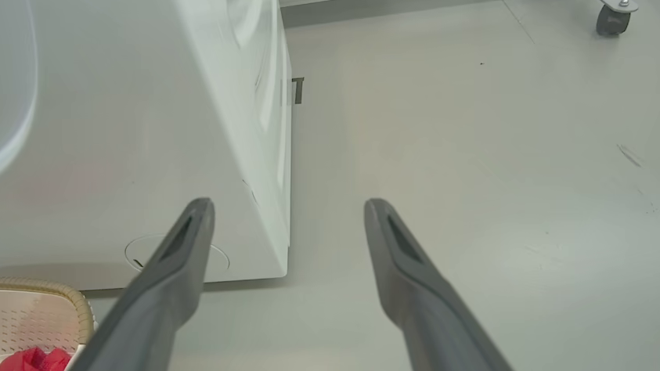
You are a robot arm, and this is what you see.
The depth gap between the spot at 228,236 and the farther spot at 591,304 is 50 mm.
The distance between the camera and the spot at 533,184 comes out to 468 mm.
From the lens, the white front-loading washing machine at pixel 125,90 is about 205 mm away.
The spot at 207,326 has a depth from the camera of 375 mm.
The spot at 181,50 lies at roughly 193 mm from the camera.
